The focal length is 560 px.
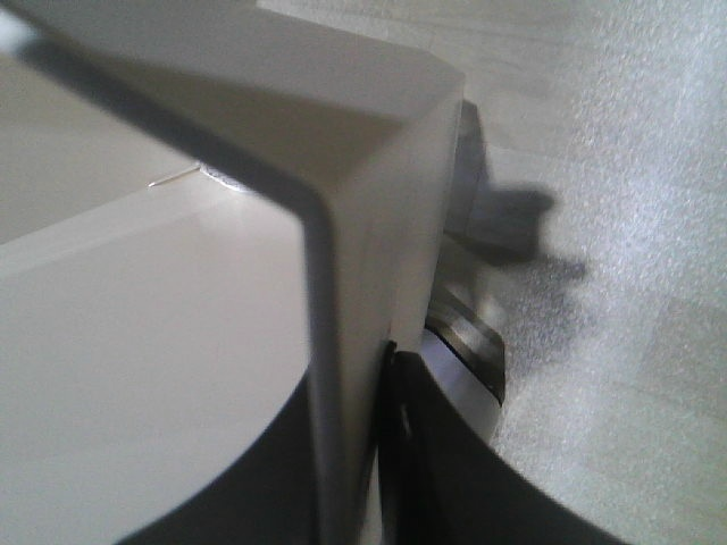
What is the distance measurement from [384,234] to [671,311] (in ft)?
2.091

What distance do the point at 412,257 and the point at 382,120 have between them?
55mm

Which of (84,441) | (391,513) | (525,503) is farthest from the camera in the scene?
(84,441)

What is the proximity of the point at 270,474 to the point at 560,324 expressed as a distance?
0.683 metres

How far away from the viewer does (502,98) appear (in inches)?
26.48

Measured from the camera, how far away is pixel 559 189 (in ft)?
2.215

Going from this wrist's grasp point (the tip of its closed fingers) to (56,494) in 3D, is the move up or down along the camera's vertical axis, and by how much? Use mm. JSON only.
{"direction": "down", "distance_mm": 63}

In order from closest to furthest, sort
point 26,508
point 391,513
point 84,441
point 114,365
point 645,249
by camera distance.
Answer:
point 391,513 → point 26,508 → point 84,441 → point 114,365 → point 645,249

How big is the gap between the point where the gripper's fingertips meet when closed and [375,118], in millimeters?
61

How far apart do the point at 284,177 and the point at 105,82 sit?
0.112 feet

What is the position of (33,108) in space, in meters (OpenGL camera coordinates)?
(-0.224, 0.099, -0.387)

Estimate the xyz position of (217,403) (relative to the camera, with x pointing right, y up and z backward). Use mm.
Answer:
(-75, -77, -291)

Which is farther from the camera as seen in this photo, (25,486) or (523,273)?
(523,273)

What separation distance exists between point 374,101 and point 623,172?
577 mm

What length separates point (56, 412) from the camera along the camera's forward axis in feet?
0.842

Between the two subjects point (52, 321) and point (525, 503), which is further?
point (52, 321)

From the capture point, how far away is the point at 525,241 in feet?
2.318

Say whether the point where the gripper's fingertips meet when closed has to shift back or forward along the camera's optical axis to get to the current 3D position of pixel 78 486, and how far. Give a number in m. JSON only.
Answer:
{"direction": "forward", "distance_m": 0.107}

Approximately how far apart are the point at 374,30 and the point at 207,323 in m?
0.479

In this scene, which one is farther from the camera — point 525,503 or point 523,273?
point 523,273

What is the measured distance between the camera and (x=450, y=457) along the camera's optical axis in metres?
0.079

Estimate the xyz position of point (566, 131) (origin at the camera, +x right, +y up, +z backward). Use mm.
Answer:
(235, 142, -657)

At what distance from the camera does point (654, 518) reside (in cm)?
71.7

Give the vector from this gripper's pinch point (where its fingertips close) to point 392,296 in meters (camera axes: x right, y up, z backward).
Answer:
(0.007, 0.019, -0.024)

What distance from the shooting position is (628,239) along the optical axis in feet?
2.146

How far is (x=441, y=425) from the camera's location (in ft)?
0.287

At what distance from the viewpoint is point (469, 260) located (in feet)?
2.423
